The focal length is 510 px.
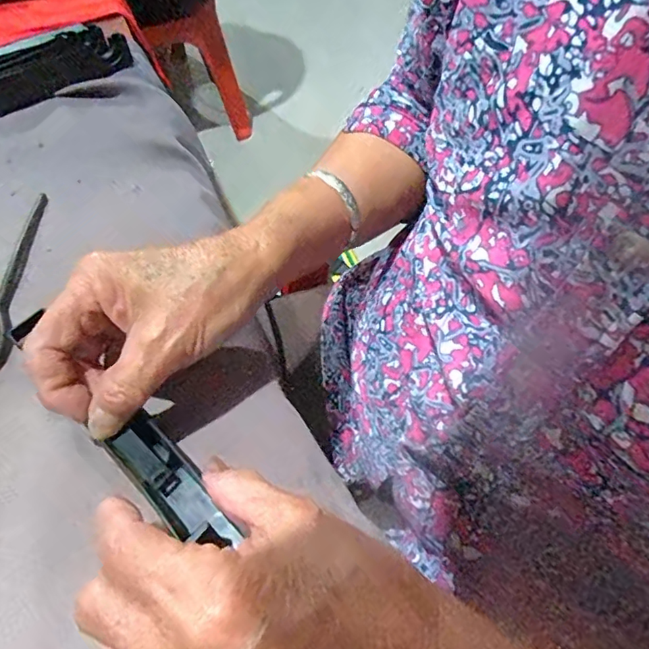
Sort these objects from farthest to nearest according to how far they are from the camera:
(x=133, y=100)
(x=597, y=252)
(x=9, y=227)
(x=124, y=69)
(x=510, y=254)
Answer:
(x=124, y=69), (x=133, y=100), (x=9, y=227), (x=510, y=254), (x=597, y=252)

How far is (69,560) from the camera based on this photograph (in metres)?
0.228

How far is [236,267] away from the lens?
237mm

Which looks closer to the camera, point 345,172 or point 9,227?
point 345,172

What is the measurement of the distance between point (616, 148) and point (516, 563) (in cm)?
20.9

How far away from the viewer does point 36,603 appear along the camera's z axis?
0.717 feet

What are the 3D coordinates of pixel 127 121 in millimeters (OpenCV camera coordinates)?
(-181, -185, 434)

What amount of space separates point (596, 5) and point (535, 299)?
106 millimetres

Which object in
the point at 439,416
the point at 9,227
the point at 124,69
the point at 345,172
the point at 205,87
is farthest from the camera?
the point at 205,87

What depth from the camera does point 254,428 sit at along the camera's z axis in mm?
279

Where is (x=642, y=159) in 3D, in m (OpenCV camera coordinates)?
(0.096, -0.051, 0.159)

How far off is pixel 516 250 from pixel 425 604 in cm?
13.8

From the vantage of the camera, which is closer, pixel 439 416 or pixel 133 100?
pixel 439 416

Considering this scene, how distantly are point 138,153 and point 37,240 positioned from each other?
117 mm

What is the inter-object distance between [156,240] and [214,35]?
41.63 inches

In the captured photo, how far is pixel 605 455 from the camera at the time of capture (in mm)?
215

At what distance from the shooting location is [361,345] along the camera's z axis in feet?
1.192

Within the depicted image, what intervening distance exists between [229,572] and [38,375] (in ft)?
0.421

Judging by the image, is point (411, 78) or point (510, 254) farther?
point (411, 78)

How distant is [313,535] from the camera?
186mm

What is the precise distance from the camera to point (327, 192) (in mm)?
293

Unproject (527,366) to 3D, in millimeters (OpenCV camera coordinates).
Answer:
(84, 16, 224)

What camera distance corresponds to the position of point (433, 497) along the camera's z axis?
0.294 meters
